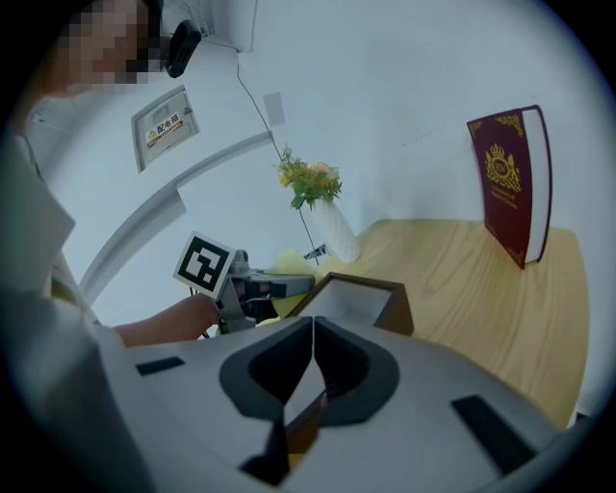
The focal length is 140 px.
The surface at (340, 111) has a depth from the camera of 0.41 m.
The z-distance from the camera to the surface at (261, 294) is 0.19 m.
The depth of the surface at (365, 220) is 0.66 m.
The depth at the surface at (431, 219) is 0.36 m.
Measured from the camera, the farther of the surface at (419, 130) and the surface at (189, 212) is the surface at (189, 212).
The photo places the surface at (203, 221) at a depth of 0.72 m.
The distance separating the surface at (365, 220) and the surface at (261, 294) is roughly 0.60 m.
